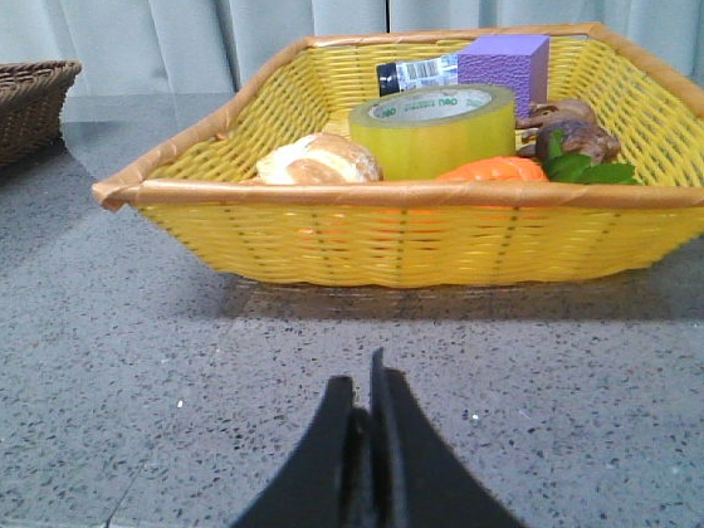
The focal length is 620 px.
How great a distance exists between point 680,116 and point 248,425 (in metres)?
0.28

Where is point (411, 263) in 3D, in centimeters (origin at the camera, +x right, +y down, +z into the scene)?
(2.8, 0.0, 28.6)

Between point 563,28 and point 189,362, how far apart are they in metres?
0.48

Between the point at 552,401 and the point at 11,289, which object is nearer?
the point at 552,401

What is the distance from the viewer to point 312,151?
35.0cm

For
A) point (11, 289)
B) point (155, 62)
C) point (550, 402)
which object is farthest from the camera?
point (155, 62)

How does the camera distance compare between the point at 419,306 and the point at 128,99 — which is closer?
the point at 419,306

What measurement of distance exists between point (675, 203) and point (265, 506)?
0.22 m

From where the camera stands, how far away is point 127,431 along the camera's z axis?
0.24 meters

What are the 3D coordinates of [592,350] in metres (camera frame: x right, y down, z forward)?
(0.101, 0.036, 0.262)

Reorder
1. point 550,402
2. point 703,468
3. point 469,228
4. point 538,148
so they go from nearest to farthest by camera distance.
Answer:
point 703,468, point 550,402, point 469,228, point 538,148

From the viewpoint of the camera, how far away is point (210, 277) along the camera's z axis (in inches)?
13.62

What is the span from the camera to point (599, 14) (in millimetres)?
678

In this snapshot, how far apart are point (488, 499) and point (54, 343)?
0.901 ft

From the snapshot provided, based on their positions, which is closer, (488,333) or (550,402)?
(550,402)

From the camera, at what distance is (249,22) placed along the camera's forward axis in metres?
0.73

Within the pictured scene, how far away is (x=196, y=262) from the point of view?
1.197ft

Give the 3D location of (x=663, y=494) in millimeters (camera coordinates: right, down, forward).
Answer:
(97, 72, 196)

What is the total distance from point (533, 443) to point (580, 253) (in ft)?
0.32

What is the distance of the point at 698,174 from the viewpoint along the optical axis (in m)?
0.30

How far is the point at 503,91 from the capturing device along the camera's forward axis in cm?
41.8

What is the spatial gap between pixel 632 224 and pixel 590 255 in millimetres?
26

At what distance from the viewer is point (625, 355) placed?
0.26 meters
